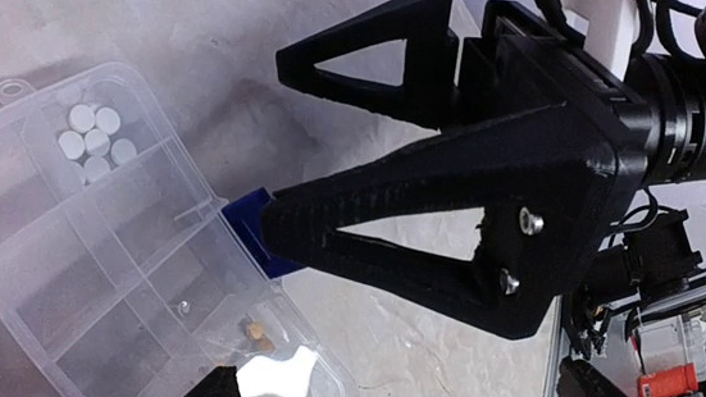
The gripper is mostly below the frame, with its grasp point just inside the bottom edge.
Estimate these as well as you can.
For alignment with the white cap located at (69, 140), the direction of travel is left.
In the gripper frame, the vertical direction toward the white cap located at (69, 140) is up.
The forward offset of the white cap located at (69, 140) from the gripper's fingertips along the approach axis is 3.6 centimeters.
